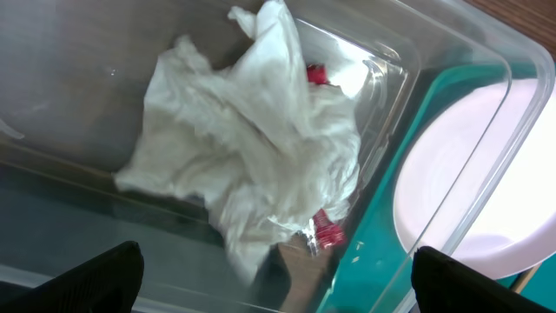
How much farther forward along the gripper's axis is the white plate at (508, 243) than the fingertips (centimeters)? About 13.3 cm, forward only.
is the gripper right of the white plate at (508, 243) no
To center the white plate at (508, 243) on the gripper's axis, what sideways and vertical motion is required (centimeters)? Move the gripper 22.0 cm to the right and 11.8 cm down.
